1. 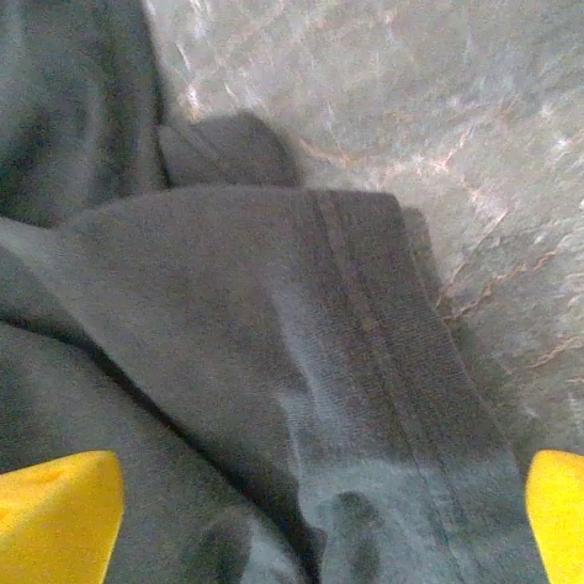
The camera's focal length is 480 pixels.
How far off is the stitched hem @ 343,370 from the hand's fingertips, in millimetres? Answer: 38
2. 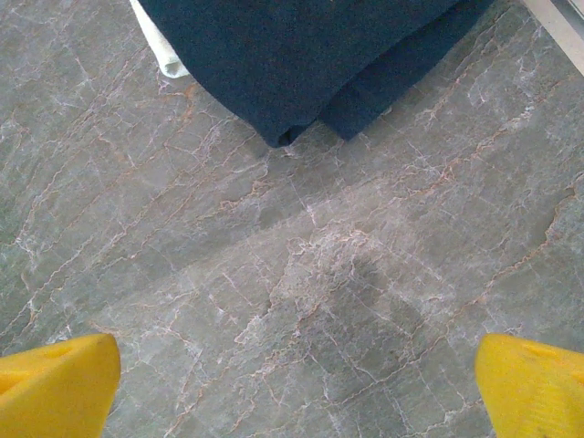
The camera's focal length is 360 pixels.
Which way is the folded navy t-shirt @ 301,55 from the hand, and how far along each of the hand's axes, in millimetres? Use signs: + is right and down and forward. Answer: (2, -68, 96)
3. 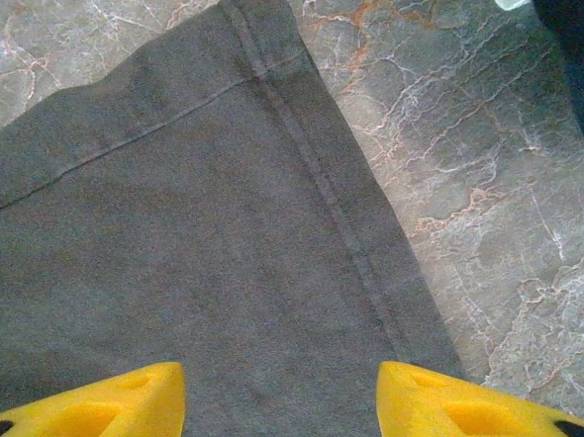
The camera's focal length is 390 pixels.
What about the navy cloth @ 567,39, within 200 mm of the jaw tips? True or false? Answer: true
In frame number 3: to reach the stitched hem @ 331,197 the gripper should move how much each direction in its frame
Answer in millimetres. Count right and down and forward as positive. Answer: (20, -19, 74)
